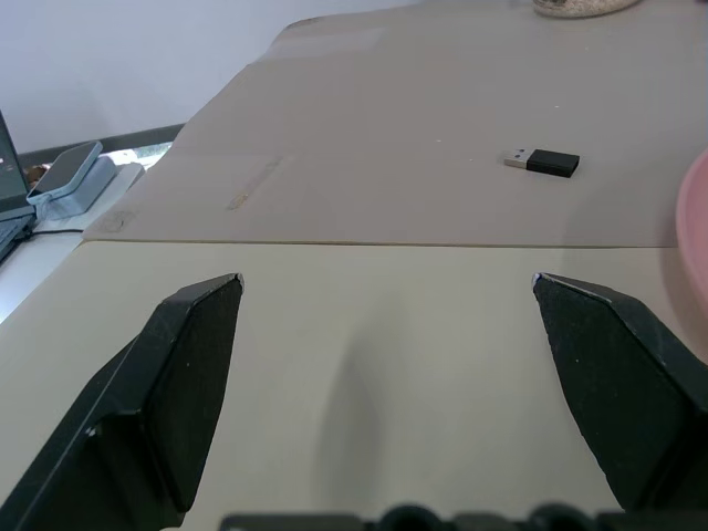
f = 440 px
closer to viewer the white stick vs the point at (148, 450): white stick not visible
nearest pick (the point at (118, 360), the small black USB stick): the point at (118, 360)
